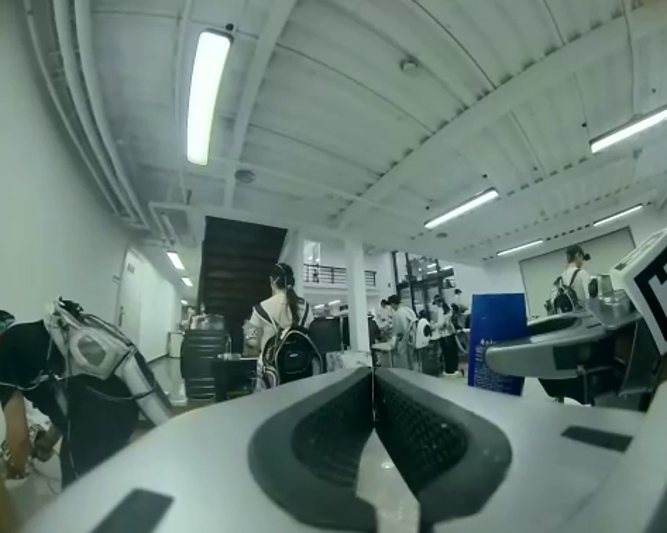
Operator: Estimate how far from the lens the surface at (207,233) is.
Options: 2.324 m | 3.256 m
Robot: 3.256 m
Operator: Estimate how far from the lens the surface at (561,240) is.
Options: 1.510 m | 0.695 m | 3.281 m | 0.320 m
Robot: 3.281 m
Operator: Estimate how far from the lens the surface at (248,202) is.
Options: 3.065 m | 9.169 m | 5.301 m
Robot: 3.065 m
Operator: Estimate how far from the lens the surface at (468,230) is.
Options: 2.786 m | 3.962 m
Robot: 3.962 m
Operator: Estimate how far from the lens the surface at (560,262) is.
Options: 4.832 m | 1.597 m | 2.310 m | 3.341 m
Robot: 3.341 m
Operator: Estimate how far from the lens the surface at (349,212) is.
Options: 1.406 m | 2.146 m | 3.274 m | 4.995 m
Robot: 3.274 m
